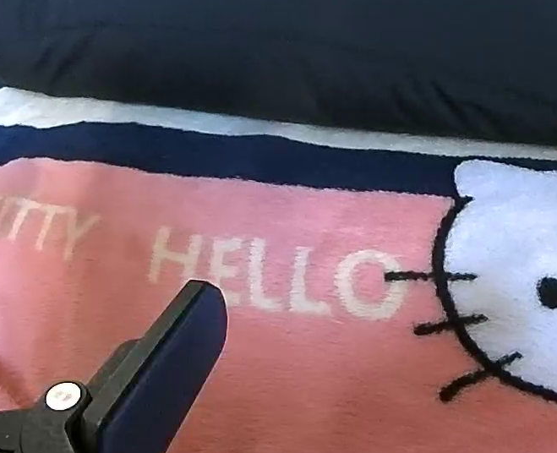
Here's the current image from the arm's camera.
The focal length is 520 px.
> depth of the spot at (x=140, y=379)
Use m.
It's about 0.089 metres away.
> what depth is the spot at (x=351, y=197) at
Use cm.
About 21.2 centimetres from the camera.
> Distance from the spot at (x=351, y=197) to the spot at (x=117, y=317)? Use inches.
Looks like 4.3 inches.
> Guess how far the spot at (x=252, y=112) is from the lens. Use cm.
25.8 centimetres.
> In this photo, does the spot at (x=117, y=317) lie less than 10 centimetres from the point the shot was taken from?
nope
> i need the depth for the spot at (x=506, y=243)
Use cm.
About 17.4 centimetres from the camera.
